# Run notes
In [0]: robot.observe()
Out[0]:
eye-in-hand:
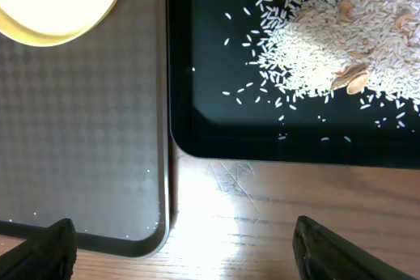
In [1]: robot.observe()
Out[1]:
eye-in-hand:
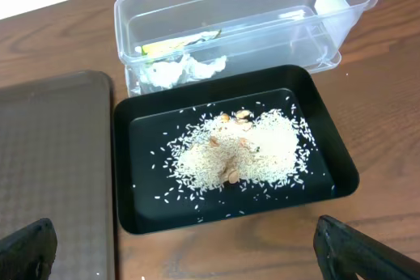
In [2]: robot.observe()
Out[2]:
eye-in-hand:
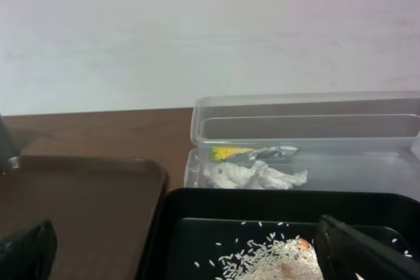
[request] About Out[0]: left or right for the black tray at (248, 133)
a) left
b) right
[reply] b) right
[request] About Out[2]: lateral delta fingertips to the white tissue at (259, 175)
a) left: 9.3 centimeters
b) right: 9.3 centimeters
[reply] b) right: 9.3 centimeters
